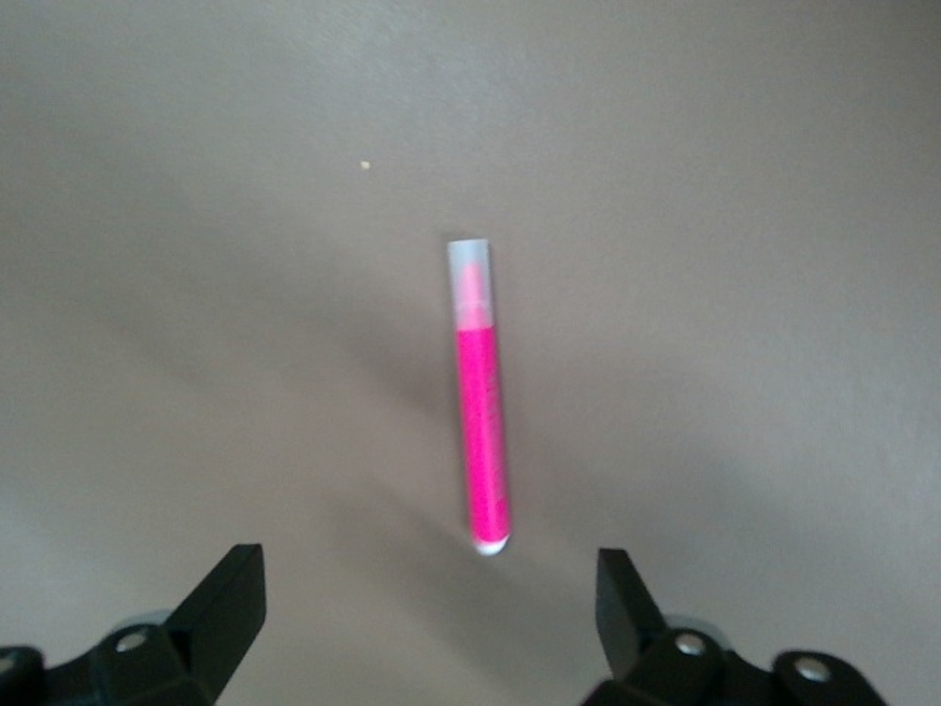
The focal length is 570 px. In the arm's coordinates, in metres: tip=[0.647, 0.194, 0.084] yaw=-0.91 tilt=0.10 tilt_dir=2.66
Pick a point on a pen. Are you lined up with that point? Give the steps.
Pen: pixel (482, 412)
Going straight down, the gripper lands at: (464, 467)
Error right in the picture: about 0.008 m
Error up in the picture: about 0.025 m
Picture right, in the arm's axes = (cos(yaw), sin(yaw)) = (cos(-0.91), sin(-0.91)) = (0.614, -0.790)
Picture up, in the arm's axes = (-sin(yaw), cos(yaw)) = (0.790, 0.614)
Move = error right * picture right + error up * picture up = 0.008 * (0.614, -0.790) + 0.025 * (0.790, 0.614) = (0.025, 0.009) m
Target = tip + move = (0.647, 0.194) + (0.025, 0.009) = (0.672, 0.203) m
Distance to move = sqrt(0.025^2 + 0.009^2) = 0.027 m
Lined up (within 0.02 m)? 0.027 >= 0.02, so no
